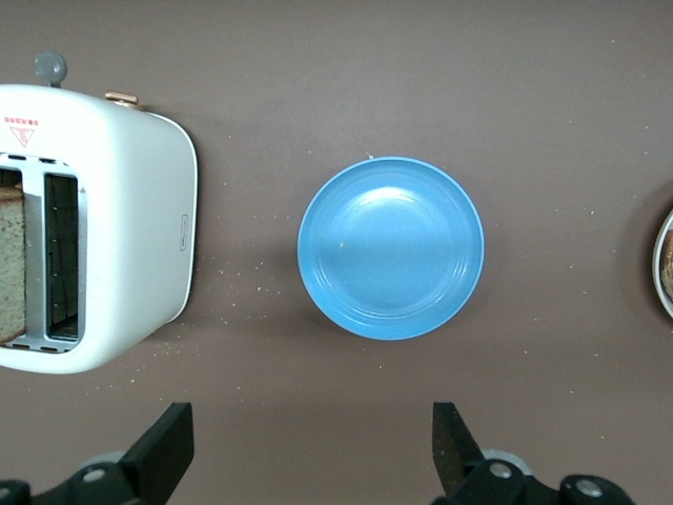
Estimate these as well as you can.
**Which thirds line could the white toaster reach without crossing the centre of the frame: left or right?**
left

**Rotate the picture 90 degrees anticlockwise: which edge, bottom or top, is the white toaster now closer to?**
bottom

